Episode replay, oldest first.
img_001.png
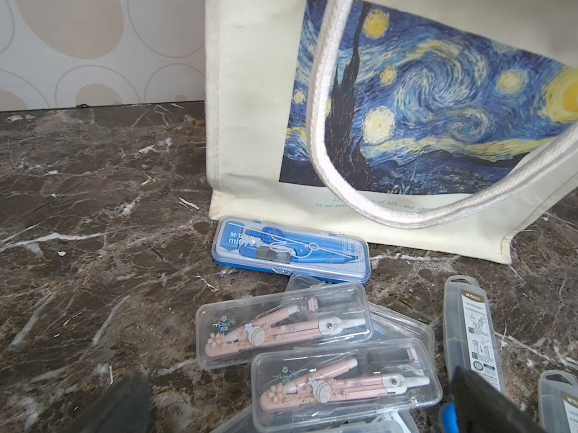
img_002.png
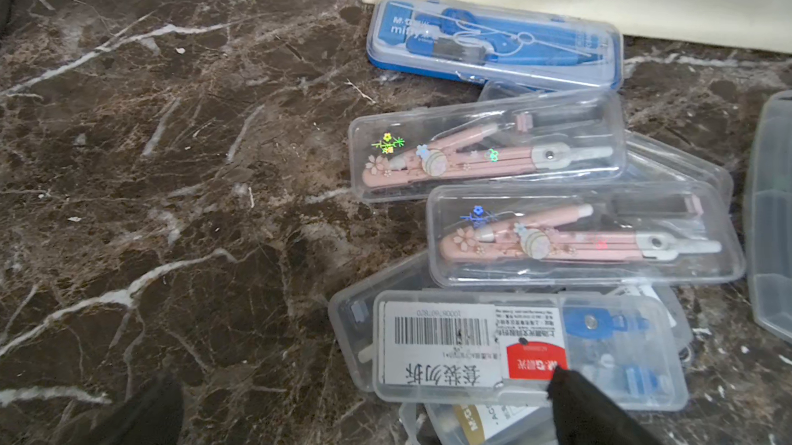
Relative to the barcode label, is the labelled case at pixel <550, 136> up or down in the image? up
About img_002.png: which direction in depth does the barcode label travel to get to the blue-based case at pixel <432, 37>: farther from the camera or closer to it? farther
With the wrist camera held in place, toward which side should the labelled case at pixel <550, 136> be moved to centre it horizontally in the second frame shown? left
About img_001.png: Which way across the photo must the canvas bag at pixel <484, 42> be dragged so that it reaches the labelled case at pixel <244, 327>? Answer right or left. left
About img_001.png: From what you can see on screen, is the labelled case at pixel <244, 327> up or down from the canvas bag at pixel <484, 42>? down
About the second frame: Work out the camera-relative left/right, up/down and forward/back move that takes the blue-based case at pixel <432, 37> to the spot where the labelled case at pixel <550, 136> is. right: 5.1 cm; down: 6.5 cm; back: 4.9 cm
